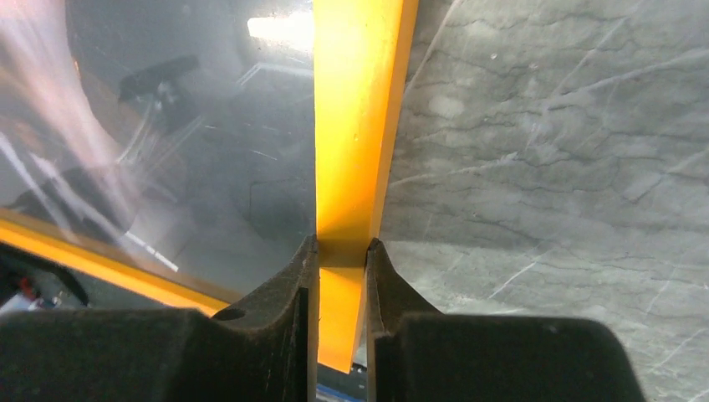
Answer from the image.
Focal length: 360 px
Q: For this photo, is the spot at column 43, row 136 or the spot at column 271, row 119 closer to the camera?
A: It's the spot at column 271, row 119.
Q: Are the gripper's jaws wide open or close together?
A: The jaws are close together, with only a narrow gap between their tips.
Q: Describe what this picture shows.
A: A black two-fingered gripper is at the edge of a yellow-orange frame around a shiny, see-through or reflective panel, next to a grey surface with marble-like veins.
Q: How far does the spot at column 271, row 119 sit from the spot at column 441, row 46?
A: Best guess: 6.6 cm.
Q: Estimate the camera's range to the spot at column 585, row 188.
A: It's 11.1 cm away.
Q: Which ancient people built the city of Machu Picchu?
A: The Incas
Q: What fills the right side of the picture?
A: It is a grey surface with a veined, marble-like pattern.
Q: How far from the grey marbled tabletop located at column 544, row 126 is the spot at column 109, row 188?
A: Estimated: 20.7 cm.
